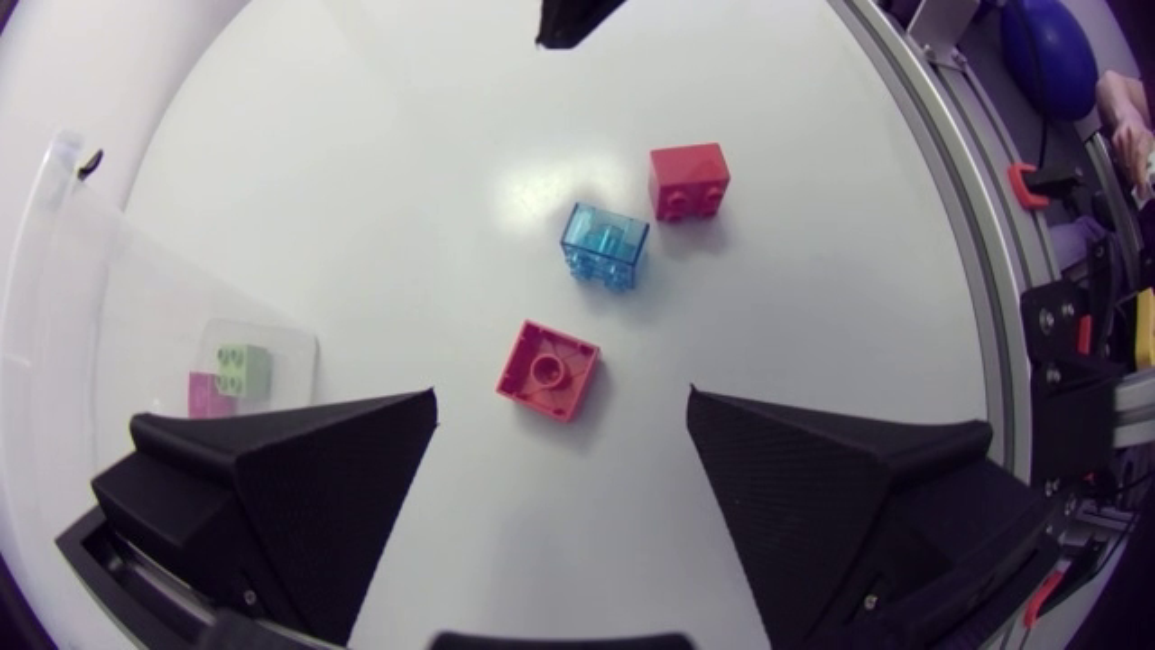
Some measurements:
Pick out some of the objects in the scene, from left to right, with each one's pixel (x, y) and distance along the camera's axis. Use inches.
light green toy block: [244, 371]; 5.6 in
red toy block: [549, 372]; 6.4 in
translucent blue toy block: [605, 246]; 6.2 in
red toy block: [684, 181]; 6.2 in

